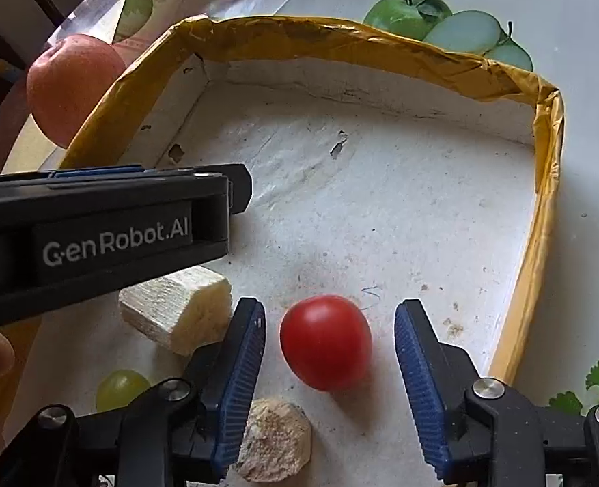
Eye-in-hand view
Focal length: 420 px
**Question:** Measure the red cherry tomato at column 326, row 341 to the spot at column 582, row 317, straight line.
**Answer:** about 93 mm

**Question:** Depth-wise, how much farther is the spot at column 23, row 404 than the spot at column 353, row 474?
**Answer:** about 41 mm

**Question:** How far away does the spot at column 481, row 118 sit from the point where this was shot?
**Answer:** about 153 mm

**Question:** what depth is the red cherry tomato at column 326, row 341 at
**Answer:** about 128 mm

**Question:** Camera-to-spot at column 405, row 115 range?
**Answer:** about 174 mm

